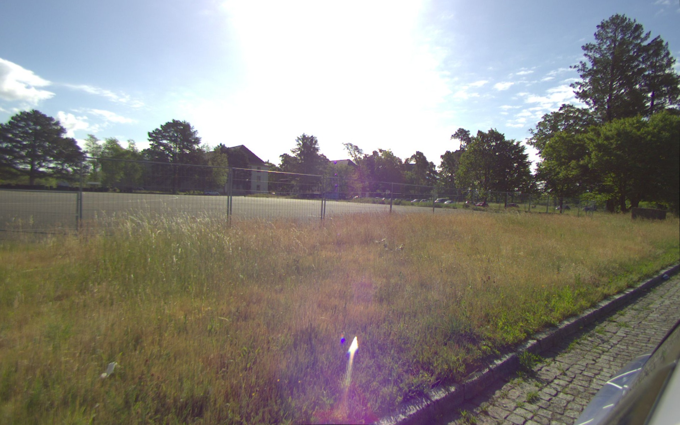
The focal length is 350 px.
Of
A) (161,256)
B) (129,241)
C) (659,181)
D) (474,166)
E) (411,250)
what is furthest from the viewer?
(474,166)

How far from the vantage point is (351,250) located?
24.9 feet

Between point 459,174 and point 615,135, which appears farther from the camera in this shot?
point 459,174

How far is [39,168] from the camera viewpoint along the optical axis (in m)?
73.9

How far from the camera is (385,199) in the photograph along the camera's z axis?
219ft

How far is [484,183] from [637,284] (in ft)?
151

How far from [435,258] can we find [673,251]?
9.48m

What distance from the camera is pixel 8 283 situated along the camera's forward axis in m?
4.10

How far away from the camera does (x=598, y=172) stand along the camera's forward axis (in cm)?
4010

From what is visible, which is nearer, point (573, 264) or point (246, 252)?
point (246, 252)

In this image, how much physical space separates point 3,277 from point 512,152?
2053 inches

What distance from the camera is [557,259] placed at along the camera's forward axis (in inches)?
271

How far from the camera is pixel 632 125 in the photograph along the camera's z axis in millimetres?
36312

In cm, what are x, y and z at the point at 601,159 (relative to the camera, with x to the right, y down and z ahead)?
(2741, -486, 3627)

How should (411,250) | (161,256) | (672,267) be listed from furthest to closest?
(672,267), (411,250), (161,256)

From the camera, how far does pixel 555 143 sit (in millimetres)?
44764

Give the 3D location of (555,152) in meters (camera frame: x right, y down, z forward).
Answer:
(27.88, -6.88, 44.64)

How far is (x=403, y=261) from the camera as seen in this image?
656 centimetres

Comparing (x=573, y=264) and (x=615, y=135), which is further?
(x=615, y=135)

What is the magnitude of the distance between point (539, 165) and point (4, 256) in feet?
179

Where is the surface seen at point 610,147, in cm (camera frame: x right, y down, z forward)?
(2985, -635, 3818)

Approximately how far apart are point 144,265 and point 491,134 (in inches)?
2100

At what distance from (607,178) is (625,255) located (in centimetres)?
3707
